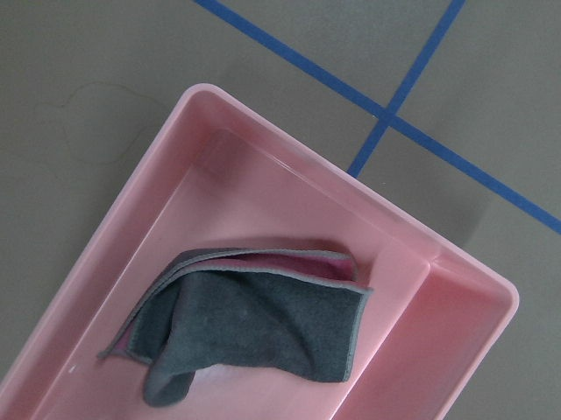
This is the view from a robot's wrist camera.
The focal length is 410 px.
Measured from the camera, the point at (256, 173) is 34.1 cm away.
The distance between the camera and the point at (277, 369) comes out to 35.8 cm.
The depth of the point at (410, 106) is 34.7 cm.
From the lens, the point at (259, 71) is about 33.7 cm away.
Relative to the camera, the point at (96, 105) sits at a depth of 33.1 cm.
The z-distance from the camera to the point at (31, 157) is 33.2 cm.
